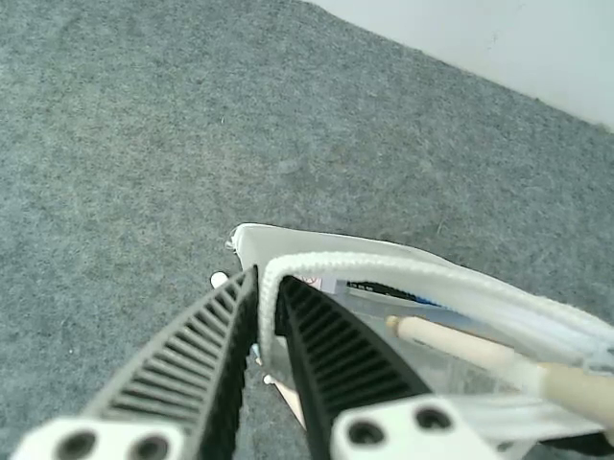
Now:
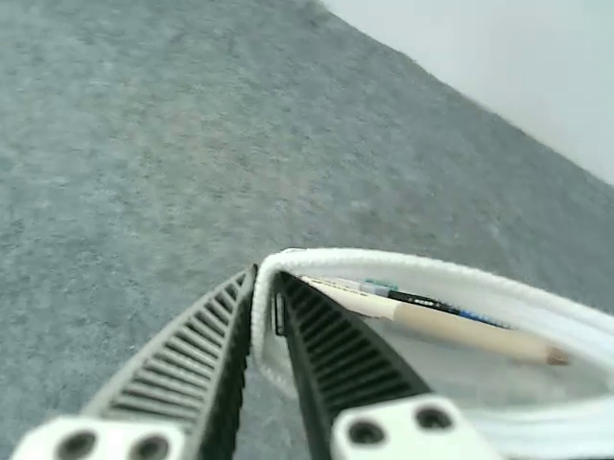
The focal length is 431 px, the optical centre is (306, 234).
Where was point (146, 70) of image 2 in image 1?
[42, 67]
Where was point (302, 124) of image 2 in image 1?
[217, 94]
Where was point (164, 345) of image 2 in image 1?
on the gripper
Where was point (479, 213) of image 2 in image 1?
[412, 153]
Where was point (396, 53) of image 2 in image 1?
[305, 3]
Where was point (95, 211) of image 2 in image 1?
[10, 221]
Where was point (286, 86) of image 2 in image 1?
[195, 58]
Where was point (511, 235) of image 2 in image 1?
[448, 169]
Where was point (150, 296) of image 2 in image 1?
[82, 297]
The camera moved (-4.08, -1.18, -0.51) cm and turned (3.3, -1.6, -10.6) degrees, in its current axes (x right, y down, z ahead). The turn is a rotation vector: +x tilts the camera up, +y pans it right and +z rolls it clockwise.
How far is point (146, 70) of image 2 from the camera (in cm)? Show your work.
Same point in image 1: (42, 67)
Lens distortion: small
With the camera's turn undone = (42, 67) rotated by (-3.3, 1.6, 10.6) degrees = (95, 55)
Shift in x = 95 - 146 = -51 px
Pixels from centre = 95 - 306 = -211 px
Depth = (focal length * move right - pixels from centre * move ahead) / shift = (431 * (-4.08) - (-211) * (-0.51)) / (-51) = (-1758.48 - 107.61) / (-51) = -1866.09 / (-51) = 36.6 cm
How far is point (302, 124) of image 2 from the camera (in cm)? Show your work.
Same point in image 1: (217, 94)
Lens distortion: small
With the camera's turn undone = (217, 94) rotated by (-3.3, 1.6, 10.6) degrees = (255, 109)
Shift in x = 255 - 302 = -47 px
Pixels from centre = 255 - 306 = -51 px
Depth = (focal length * move right - pixels from centre * move ahead) / shift = (431 * (-4.08) - (-51) * (-0.51)) / (-47) = (-1758.48 - 26.01) / (-47) = -1784.49 / (-47) = 38.0 cm
